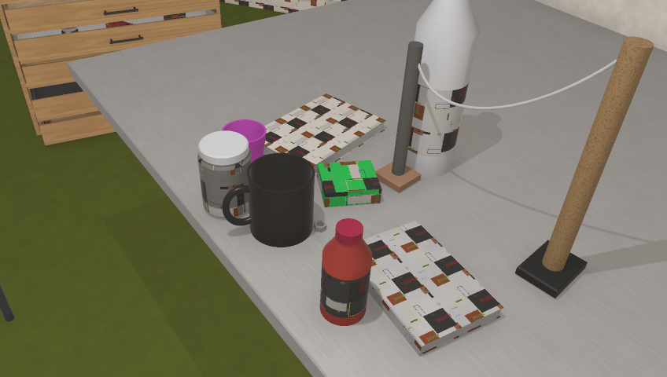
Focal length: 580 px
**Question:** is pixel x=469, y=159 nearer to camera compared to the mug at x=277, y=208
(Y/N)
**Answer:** N.

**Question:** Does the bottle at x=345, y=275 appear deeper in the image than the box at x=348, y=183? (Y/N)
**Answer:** N.

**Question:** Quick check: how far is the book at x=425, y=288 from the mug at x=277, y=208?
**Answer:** approx 8 in

